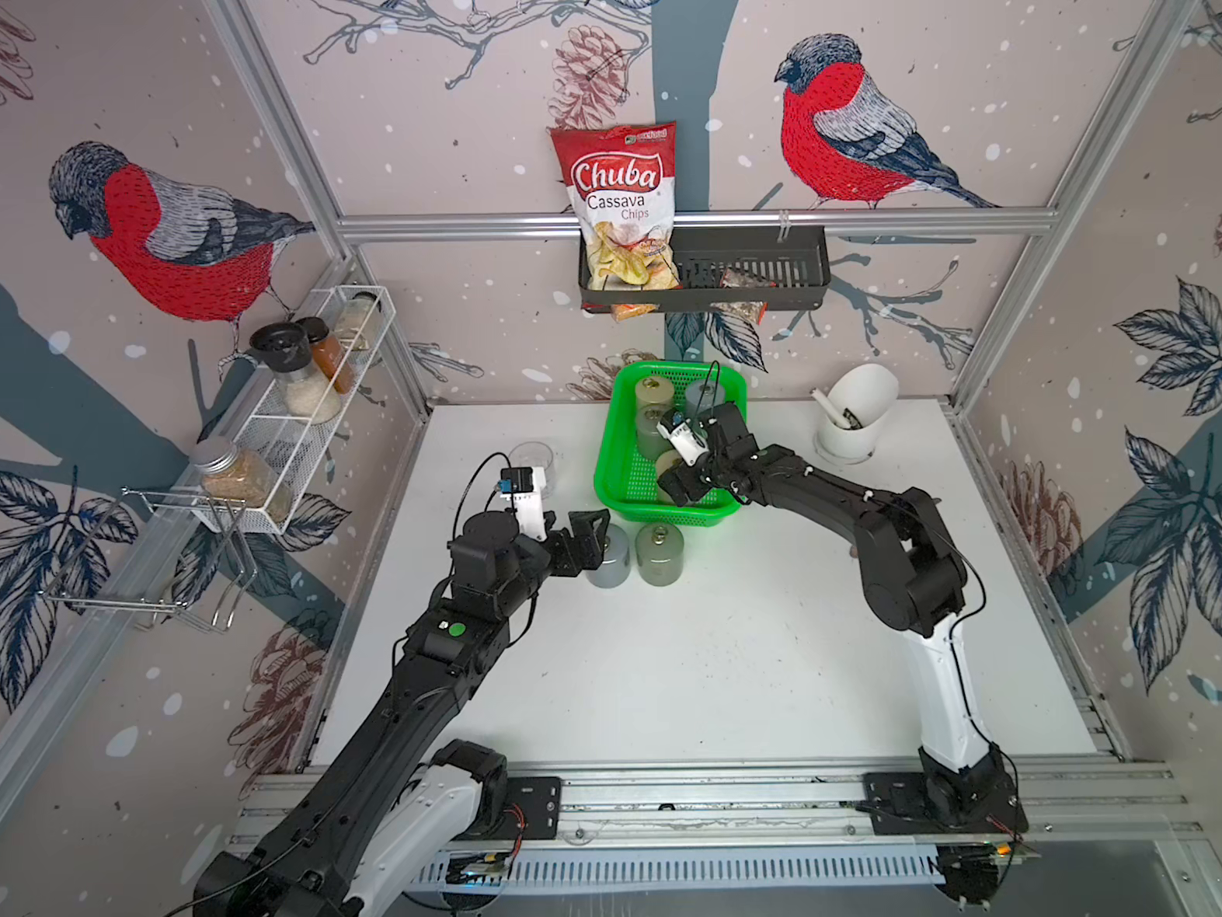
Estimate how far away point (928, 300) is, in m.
1.125
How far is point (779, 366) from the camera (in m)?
1.225
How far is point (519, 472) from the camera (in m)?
0.663
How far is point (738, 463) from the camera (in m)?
0.781
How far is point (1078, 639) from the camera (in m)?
0.936
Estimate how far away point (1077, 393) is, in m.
0.928
